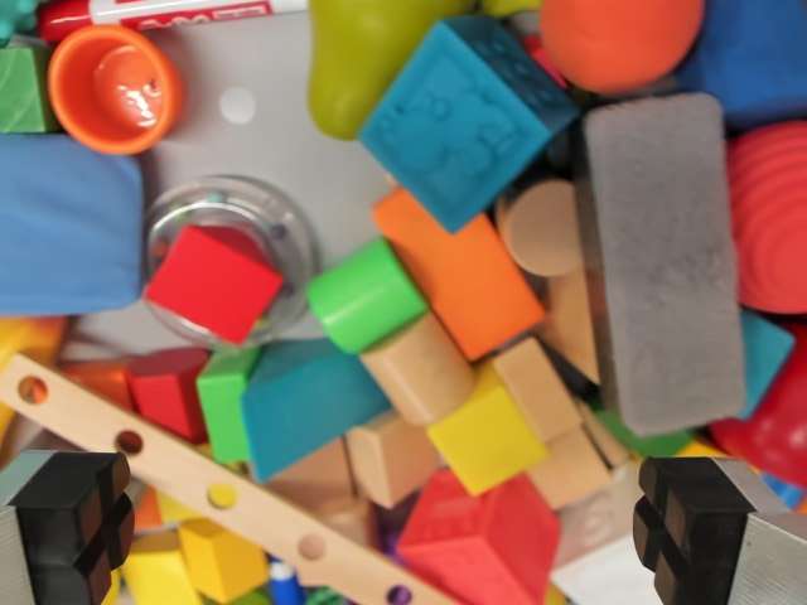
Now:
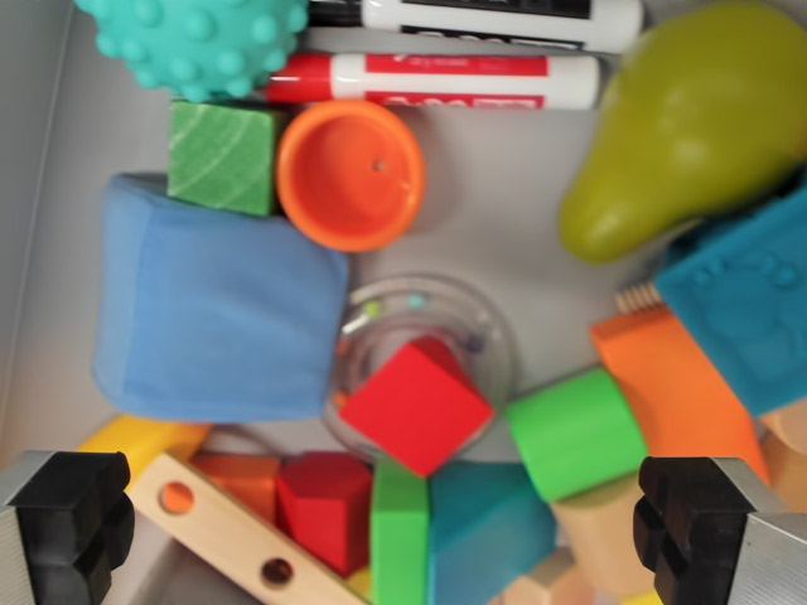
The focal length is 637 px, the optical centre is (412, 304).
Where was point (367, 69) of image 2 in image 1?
[118, 2]
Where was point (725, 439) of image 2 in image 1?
[494, 280]
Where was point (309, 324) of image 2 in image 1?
[110, 224]
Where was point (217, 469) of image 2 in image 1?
[77, 371]
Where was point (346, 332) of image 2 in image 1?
[154, 233]
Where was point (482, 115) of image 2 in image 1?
[236, 29]
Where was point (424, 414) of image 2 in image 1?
[220, 287]
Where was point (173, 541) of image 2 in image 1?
[42, 429]
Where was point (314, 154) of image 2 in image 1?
[95, 82]
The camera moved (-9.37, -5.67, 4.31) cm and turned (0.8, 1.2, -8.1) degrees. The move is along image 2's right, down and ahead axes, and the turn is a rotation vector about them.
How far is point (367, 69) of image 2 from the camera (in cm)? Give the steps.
In image 1: (118, 2)
Lens distortion: small
Without the rotation = (118, 2) rotated by (-0.8, -1.2, 8.1) degrees = (149, -29)
Shift in x = 149 - 367 = -218 px
Pixels from centre = 149 - 412 = -263 px
Depth = (focal length * move right - pixels from centre * move ahead) / shift = (637 * (-9.37) - (-263) * 4.31) / (-218) = (-5968.69 - (-1133.53)) / (-218) = -4835.16 / (-218) = 22.2 cm
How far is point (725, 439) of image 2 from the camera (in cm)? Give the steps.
In image 1: (494, 280)
Lens distortion: small
Without the rotation = (494, 280) rotated by (-0.8, -1.2, 8.1) degrees = (482, 300)
Shift in x = 482 - 725 = -243 px
Pixels from centre = 482 - 412 = 70 px
Depth = (focal length * move right - pixels from centre * move ahead) / shift = (637 * (-9.37) - 70 * 4.31) / (-243) = (-5968.69 - 301.7) / (-243) = -6270.39 / (-243) = 25.8 cm
